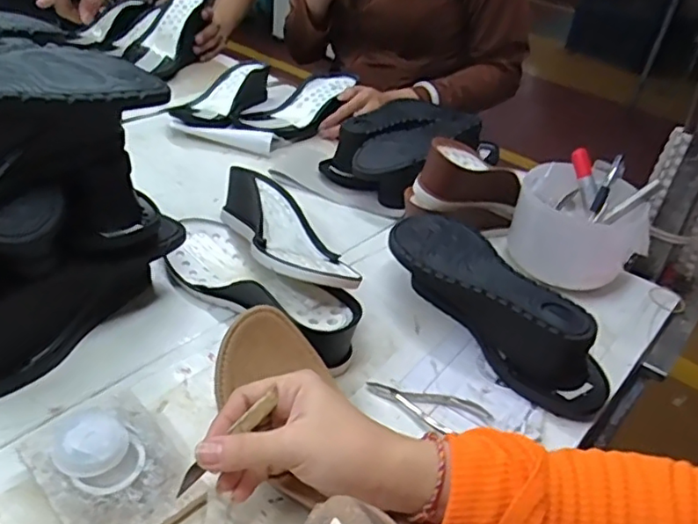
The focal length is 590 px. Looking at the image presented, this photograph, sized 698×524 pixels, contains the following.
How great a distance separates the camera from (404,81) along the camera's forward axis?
1080 mm

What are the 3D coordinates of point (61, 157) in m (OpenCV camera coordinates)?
(-0.207, -0.075, 0.428)

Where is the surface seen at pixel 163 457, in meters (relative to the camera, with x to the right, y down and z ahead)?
(-0.124, 0.130, 0.396)

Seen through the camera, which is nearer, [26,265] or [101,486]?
[101,486]

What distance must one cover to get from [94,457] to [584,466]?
11.76 inches

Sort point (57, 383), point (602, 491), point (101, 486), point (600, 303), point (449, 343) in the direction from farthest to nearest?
point (600, 303), point (449, 343), point (57, 383), point (101, 486), point (602, 491)

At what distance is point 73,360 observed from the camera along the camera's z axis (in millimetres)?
489

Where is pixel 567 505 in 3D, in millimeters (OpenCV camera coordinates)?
(122, 136, 331)

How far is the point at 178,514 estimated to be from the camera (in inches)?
15.02

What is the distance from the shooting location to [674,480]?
0.343 meters

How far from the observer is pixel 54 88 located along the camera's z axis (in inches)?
15.64

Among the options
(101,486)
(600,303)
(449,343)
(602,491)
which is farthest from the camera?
(600,303)

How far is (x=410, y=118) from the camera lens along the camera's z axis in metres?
0.808

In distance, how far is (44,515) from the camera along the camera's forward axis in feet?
1.231

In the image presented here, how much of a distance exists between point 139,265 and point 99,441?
6.91 inches

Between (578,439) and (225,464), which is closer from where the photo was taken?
(225,464)

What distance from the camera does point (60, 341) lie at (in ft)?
1.567

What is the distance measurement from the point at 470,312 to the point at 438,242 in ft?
0.253

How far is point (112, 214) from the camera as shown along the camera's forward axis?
486 millimetres

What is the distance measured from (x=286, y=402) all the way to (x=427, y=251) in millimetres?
234

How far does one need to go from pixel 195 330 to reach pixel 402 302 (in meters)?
0.198

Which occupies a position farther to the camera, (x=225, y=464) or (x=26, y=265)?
(x=26, y=265)

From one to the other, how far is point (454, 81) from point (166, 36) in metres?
0.493
